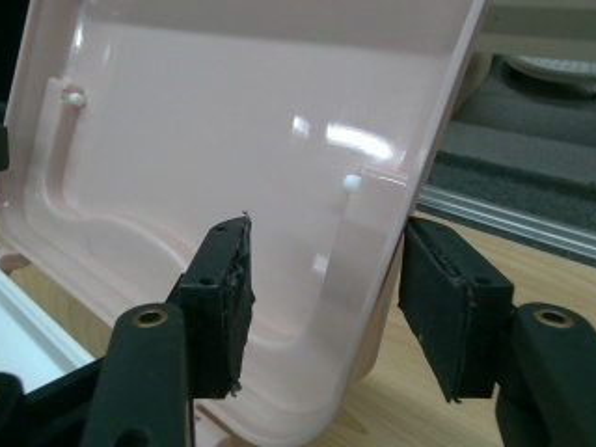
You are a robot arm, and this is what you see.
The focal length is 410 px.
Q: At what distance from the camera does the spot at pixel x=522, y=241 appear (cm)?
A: 108.4 cm.
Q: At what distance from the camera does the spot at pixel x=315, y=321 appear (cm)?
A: 14.5 cm.
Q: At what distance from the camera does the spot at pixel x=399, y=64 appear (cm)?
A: 13.7 cm.
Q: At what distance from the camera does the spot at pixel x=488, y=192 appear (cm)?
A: 122.8 cm.
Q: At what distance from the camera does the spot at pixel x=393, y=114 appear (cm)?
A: 13.7 cm.
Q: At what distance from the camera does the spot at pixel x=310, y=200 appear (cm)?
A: 16.1 cm.
